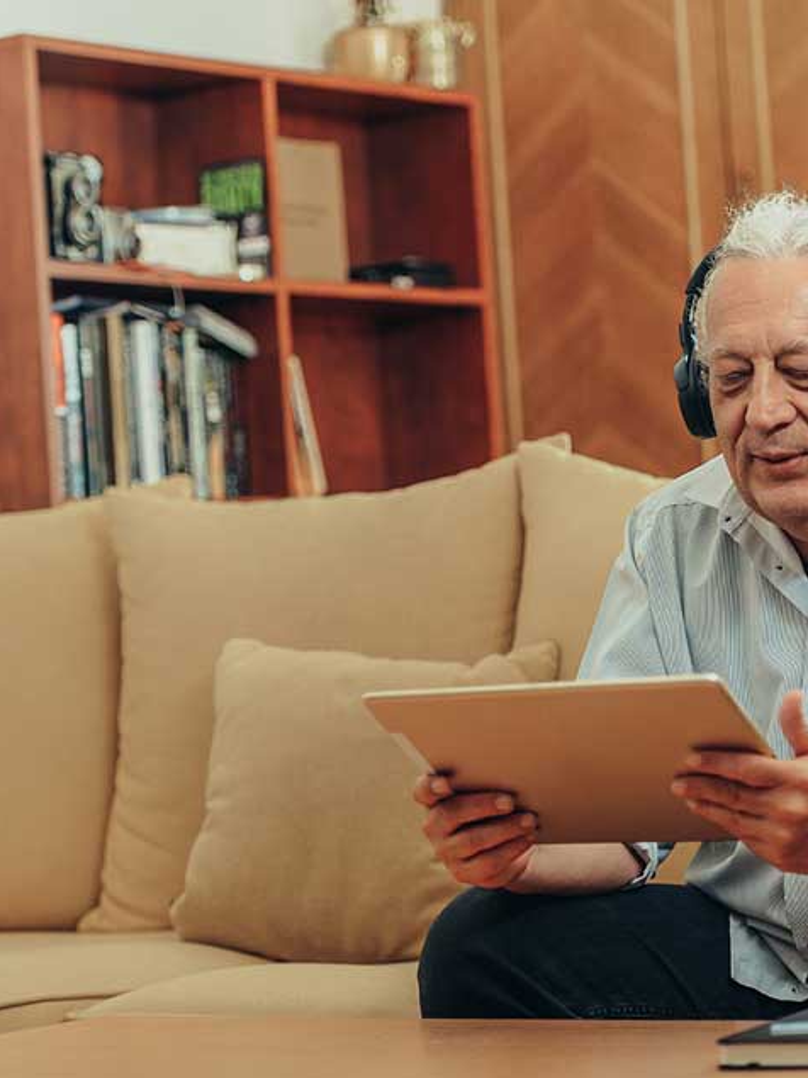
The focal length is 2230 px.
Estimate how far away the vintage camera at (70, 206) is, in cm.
367.0
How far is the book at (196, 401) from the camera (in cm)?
382.2
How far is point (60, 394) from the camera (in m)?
3.596
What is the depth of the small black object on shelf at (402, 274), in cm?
413.3
